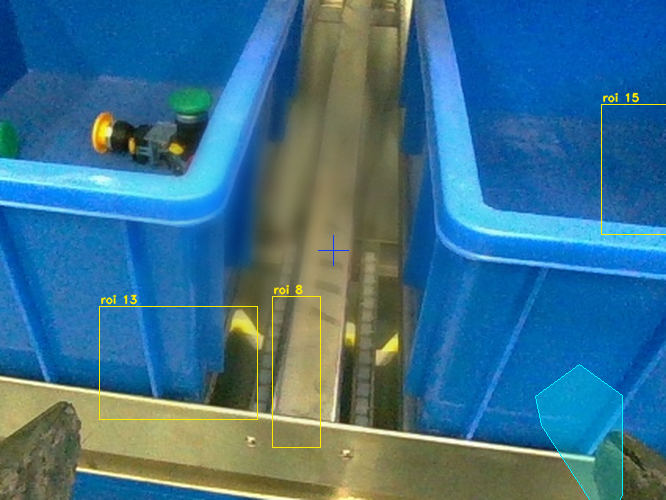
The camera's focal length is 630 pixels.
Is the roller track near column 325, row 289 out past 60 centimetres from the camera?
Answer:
No.
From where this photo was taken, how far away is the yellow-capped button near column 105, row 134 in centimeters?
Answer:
~57.9 centimetres.
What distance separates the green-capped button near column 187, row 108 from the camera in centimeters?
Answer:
~58.5 centimetres.
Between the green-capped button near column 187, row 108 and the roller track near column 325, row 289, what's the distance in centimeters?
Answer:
~26.0 centimetres.
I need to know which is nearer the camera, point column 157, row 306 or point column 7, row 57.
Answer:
Point column 157, row 306.
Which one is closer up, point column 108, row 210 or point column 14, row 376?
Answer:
Point column 108, row 210.
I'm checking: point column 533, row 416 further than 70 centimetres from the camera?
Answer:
No.
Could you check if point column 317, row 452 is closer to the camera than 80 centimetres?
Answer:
Yes.
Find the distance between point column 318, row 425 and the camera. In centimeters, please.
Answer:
~32.8 centimetres.
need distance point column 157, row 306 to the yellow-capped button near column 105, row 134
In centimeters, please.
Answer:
~32.3 centimetres.
